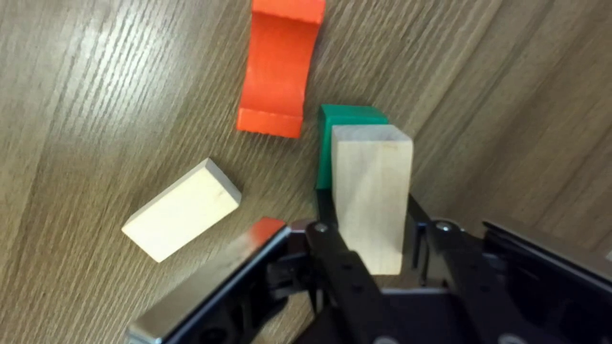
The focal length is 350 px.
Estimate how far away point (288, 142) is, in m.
0.19
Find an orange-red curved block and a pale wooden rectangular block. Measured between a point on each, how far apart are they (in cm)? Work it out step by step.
Orange-red curved block: at (277, 71), depth ≈ 16.7 cm
Pale wooden rectangular block: at (373, 191), depth ≈ 14.9 cm
Offset in the image plane ≈ 7.0 cm
Depth offset = 16.7 - 14.9 = 1.8 cm
Straight-line distance = √(offset in the image plane² + depth offset²) = √(7.0² + 1.8²) = 7.2 cm
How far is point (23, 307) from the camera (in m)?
0.22
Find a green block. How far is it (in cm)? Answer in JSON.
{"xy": [354, 114], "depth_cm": 17.1}
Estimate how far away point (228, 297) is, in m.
0.10
